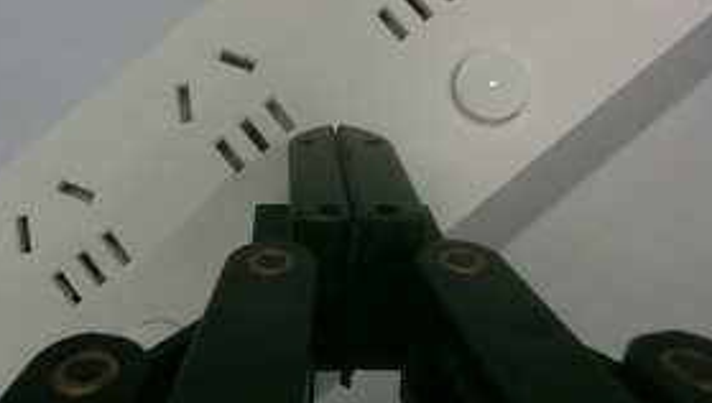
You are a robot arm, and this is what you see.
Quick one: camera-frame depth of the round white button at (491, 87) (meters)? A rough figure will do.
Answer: 0.11
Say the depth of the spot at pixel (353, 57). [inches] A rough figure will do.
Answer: 4
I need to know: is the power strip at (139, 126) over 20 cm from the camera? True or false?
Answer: False
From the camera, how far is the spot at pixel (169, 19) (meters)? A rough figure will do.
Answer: 0.14
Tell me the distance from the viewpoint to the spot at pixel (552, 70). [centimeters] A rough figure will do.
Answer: 11
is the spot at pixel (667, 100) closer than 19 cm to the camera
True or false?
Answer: True
